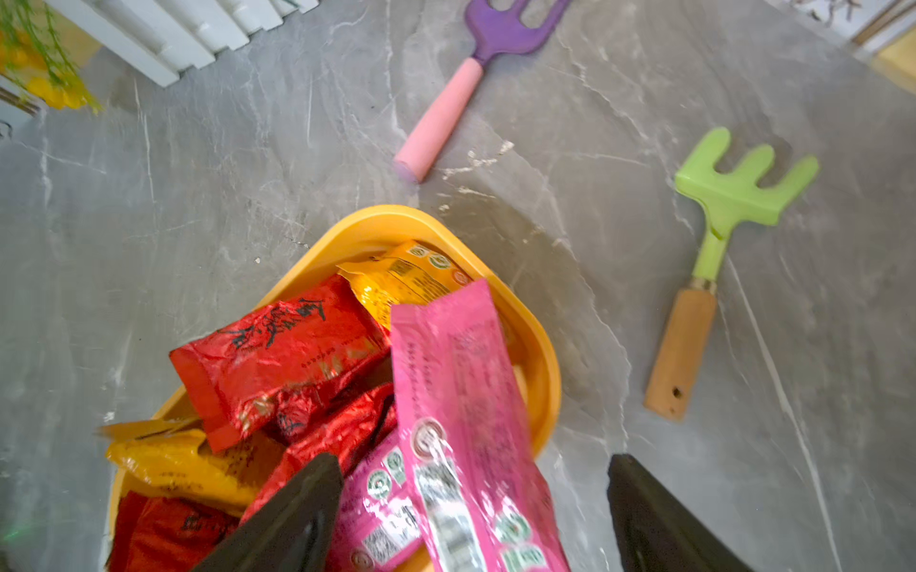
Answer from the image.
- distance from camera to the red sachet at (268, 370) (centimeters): 16
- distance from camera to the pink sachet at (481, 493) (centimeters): 12
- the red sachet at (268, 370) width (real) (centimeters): 6
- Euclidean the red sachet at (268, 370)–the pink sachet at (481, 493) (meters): 0.12
